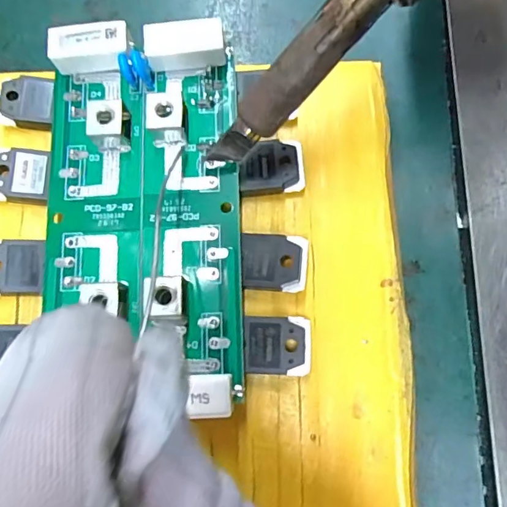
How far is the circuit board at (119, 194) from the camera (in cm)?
13.2
